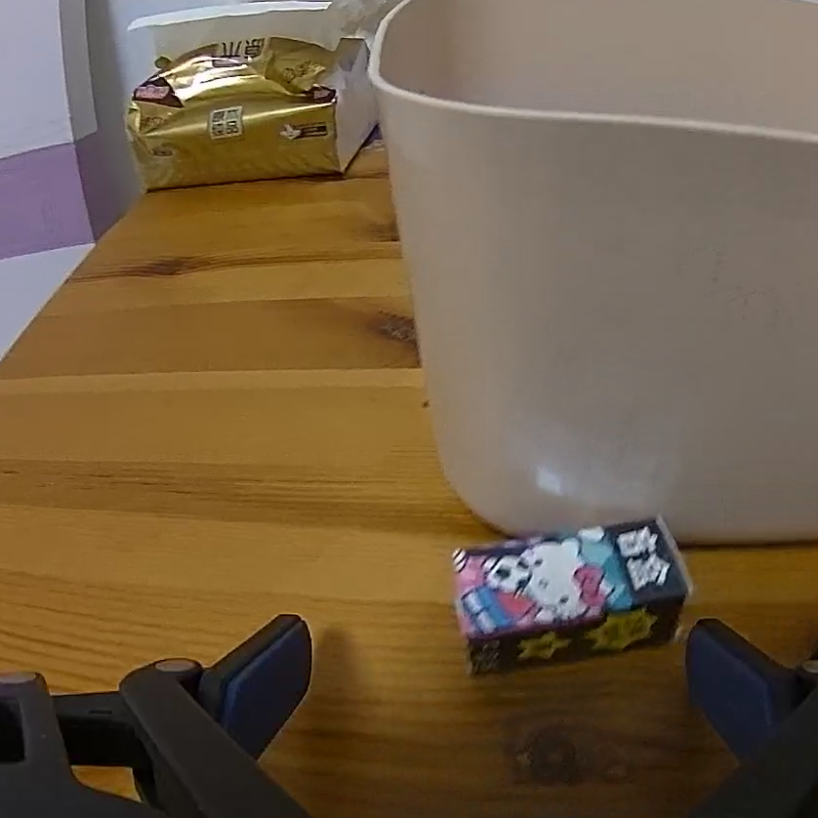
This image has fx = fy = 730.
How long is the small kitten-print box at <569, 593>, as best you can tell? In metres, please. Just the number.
0.052

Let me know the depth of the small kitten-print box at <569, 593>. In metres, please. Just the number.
0.156

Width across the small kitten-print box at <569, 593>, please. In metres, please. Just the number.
0.029

